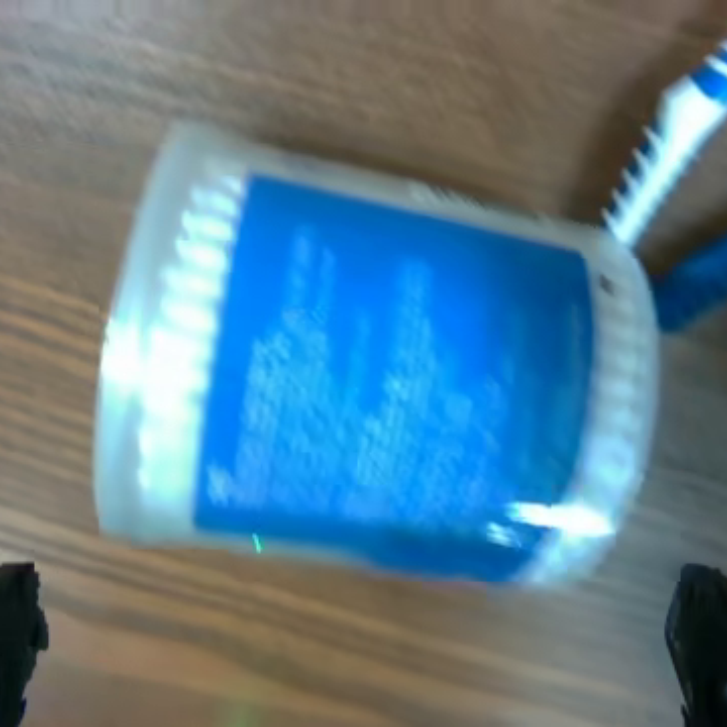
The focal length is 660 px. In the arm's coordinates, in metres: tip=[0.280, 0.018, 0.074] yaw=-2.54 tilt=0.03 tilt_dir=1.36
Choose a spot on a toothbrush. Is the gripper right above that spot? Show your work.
Toothbrush: at (701, 99)
Going straight down, the gripper lands at: (365, 336)
Gap right in the picture ≈ 0.070 m
Gap up in the picture ≈ 0.061 m
Picture right, in the arm's axes = (cos(yaw), sin(yaw)) = (cos(-2.54), sin(-2.54)) = (-0.824, -0.566)
Picture up, in the arm's axes = (-sin(yaw), cos(yaw)) = (0.566, -0.824)
Move = gap right × picture right + gap up × picture up = 0.070 × (-0.824, -0.566) + 0.061 × (0.566, -0.824) = (-0.023, -0.090) m
Goal = tip + move = (0.280, 0.018) + (-0.023, -0.090) = (0.257, -0.072) m
Length of the move = √((-0.023)² + (-0.090)²) = 0.093 m
Lined up (within 0.02 m)? 0.093 ≥ 0.02, so no
